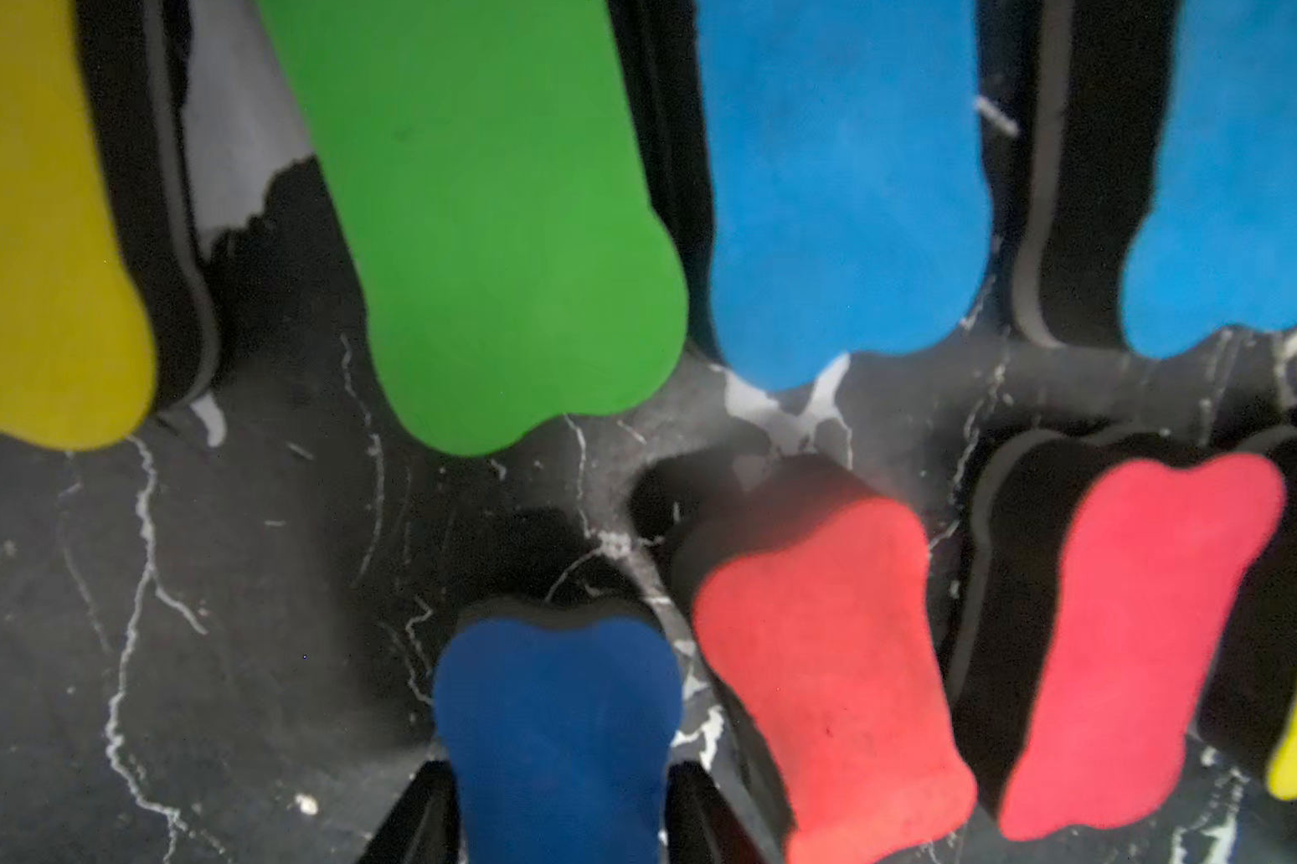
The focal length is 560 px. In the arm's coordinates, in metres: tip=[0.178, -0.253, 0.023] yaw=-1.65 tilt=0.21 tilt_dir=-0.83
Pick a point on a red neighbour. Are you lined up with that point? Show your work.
Red neighbour: at (835, 679)
Going straight down, the gripper lands at: (569, 792)
Gap right in the image ≈ 0.043 m
Gap up in the image ≈ 0.019 m
Image right, in the arm's axes = (cos(yaw), sin(yaw)) = (cos(-1.65), sin(-1.65)) = (-0.079, -0.997)
Image up, in the arm's axes = (-sin(yaw), cos(yaw)) = (0.997, -0.079)
Move = gap right × image right + gap up × image up = 0.043 × (-0.079, -0.997) + 0.019 × (0.997, -0.079) = (0.016, -0.044) m
Goal = tip + move = (0.178, -0.253) + (0.016, -0.044) = (0.194, -0.297) m
Distance to move = √(0.016² + (-0.044)²) = 0.047 m
Lined up (within 0.02 m)? 0.047 ≥ 0.02, so no
